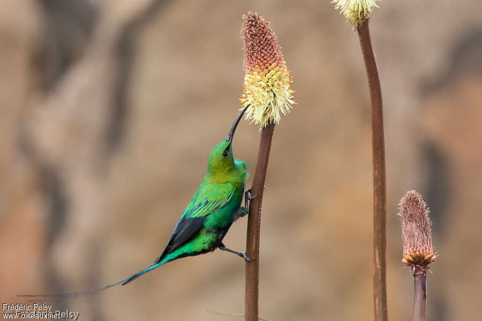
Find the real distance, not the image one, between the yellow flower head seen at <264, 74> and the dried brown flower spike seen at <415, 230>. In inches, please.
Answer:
Around 5.9 in, point to point.
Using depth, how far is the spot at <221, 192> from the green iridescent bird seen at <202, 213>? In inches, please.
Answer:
Close to 1.2 in.
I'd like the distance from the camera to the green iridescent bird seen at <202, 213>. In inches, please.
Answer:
Roughly 26.6 in from the viewpoint.
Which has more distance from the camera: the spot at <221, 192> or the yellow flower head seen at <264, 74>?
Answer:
The spot at <221, 192> is more distant.
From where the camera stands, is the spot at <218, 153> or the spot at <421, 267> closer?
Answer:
That's the spot at <421, 267>.
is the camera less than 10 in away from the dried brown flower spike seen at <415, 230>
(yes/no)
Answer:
no
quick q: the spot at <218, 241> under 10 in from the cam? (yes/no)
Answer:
no
